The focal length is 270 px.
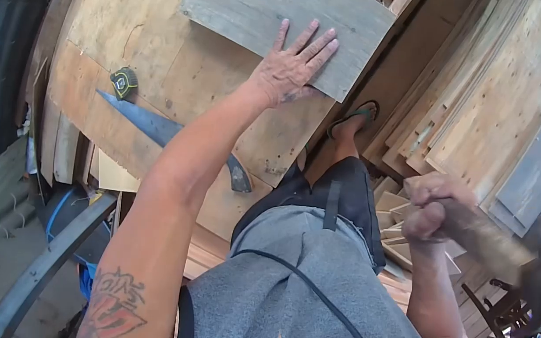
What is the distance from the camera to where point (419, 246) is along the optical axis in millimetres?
310

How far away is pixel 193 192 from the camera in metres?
0.302

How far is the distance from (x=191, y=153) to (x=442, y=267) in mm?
363

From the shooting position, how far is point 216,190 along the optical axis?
64.6cm

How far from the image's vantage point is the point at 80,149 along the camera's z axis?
1.448 m

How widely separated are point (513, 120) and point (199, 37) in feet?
3.802

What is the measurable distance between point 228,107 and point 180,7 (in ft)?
0.914

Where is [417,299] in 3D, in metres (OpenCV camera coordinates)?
(0.215, 0.207, 0.335)

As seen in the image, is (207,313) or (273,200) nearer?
(207,313)

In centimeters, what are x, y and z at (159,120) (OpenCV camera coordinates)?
(-27.3, -11.2, 61.1)

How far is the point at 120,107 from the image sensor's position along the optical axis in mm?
614

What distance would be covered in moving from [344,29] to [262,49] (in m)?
0.157

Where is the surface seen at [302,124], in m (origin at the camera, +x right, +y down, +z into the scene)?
(0.069, -0.097, 0.581)

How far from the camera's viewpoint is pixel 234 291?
26.7 centimetres

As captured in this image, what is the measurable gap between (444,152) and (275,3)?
0.798 metres

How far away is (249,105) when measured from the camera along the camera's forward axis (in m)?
0.401

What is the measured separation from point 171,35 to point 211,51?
115 mm

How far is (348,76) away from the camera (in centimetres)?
45.8

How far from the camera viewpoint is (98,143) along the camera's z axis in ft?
2.159
